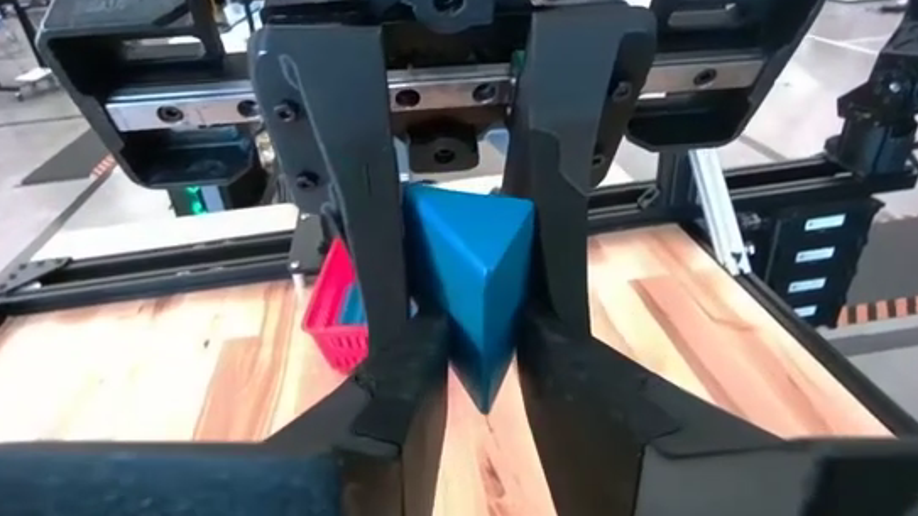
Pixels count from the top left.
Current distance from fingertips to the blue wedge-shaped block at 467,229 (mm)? 23
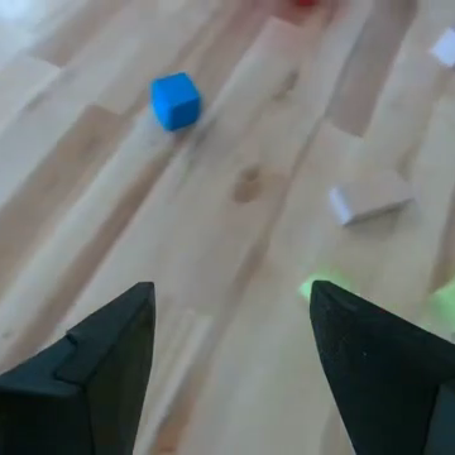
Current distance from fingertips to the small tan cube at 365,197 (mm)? 246
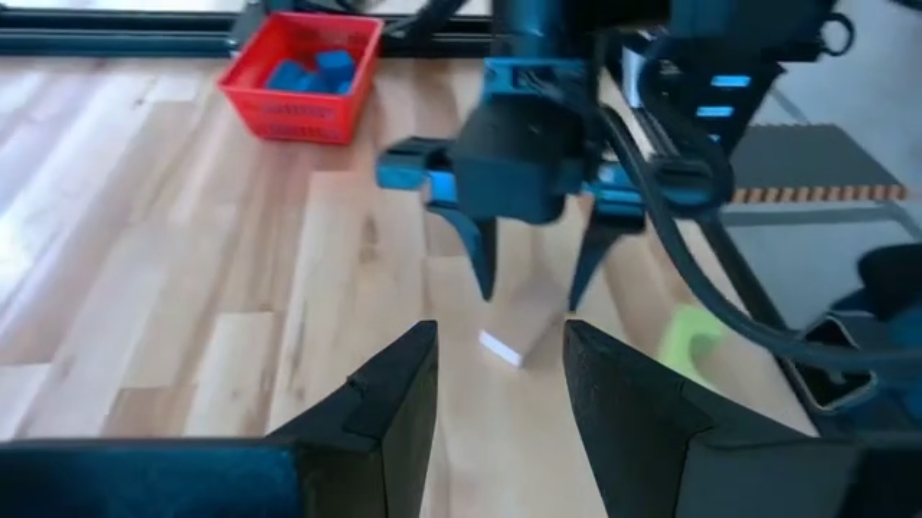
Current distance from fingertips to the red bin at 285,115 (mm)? 361
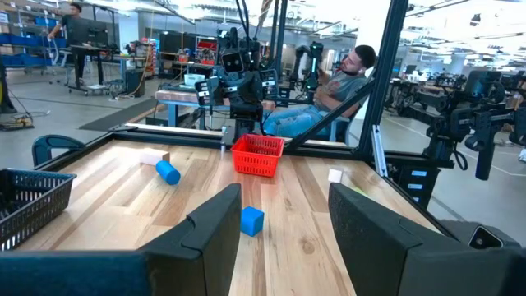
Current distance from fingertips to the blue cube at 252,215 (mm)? 304
